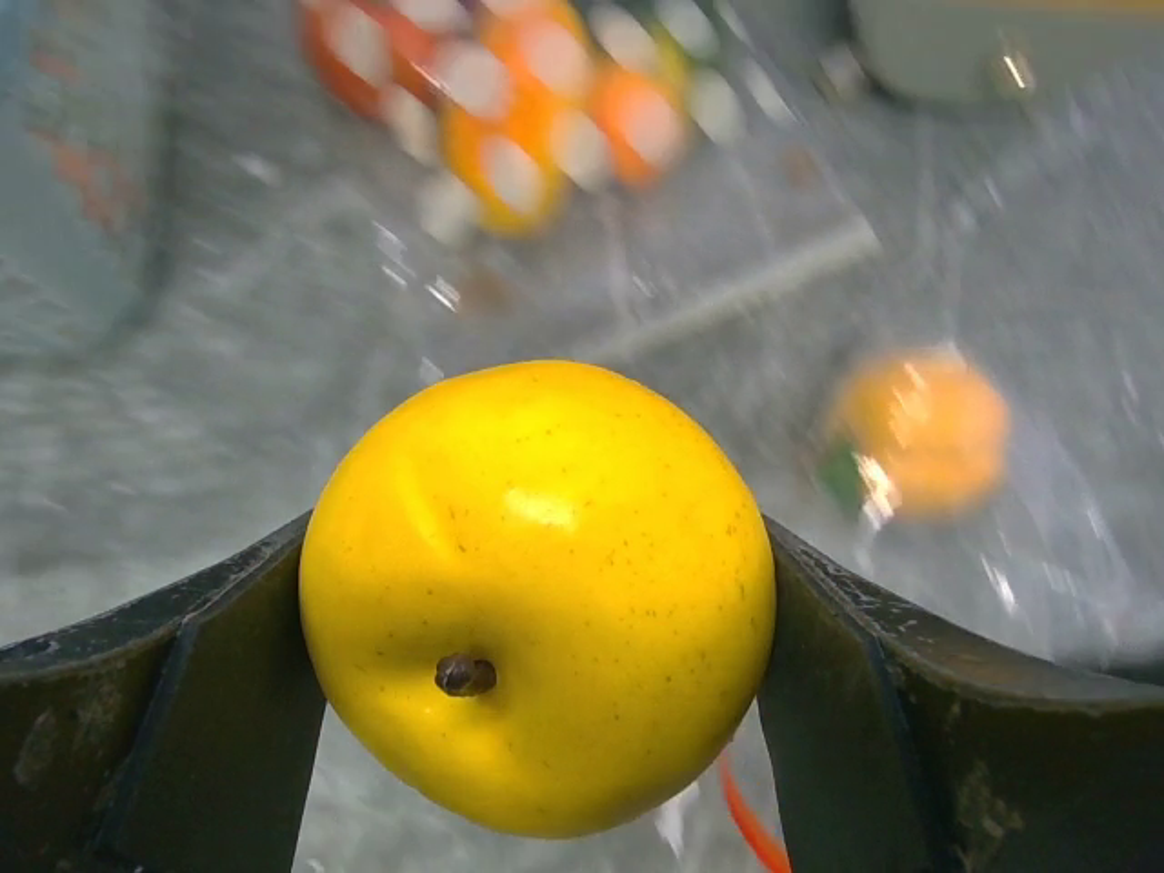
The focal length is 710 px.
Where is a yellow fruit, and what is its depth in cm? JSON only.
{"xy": [535, 519], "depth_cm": 9.9}
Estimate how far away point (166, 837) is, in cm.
8.0
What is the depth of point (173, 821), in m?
0.081
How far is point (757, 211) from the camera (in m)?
0.406
